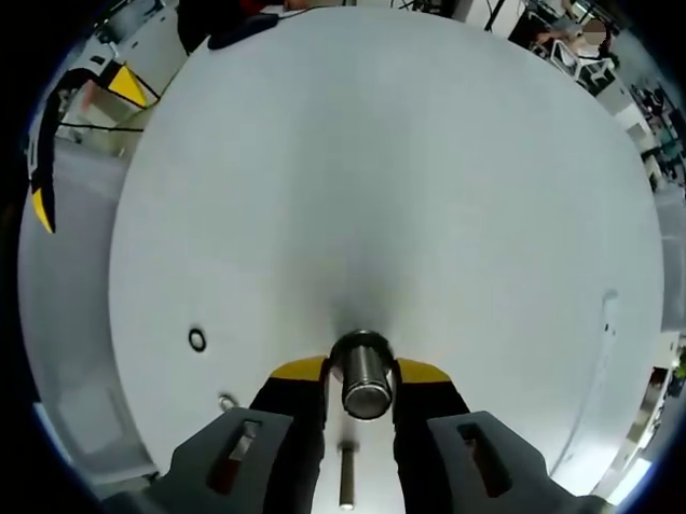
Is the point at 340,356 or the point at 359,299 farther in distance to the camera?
the point at 359,299

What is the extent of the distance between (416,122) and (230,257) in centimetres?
17.5

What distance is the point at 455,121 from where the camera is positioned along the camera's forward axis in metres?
0.153

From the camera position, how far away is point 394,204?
0.479 feet

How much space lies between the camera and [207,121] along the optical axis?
0.167m

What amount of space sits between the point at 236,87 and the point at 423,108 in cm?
18.6

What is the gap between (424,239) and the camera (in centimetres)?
14.2

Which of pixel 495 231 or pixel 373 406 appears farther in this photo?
pixel 495 231

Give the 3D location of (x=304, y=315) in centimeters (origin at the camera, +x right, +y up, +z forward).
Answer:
(-2.4, -3.7, 14.0)

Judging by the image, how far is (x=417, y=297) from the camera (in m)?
0.138

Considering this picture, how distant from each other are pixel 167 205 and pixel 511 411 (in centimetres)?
35.0

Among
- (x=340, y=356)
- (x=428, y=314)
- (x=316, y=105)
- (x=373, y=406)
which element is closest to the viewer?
(x=373, y=406)

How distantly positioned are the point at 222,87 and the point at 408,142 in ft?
0.680

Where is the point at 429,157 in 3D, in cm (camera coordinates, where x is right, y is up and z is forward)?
(6.3, 7.4, 14.9)

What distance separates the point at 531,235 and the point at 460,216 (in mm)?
71

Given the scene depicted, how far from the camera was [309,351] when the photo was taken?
0.137 m

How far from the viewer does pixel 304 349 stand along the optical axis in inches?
5.41

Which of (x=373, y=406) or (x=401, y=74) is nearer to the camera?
(x=373, y=406)

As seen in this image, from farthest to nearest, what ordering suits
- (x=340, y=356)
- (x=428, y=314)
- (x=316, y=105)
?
(x=316, y=105) → (x=428, y=314) → (x=340, y=356)

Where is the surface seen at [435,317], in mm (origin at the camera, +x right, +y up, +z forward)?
(59, -39, 136)

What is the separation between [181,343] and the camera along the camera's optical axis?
0.465 ft

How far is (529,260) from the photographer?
0.136 metres

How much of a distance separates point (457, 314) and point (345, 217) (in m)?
0.098
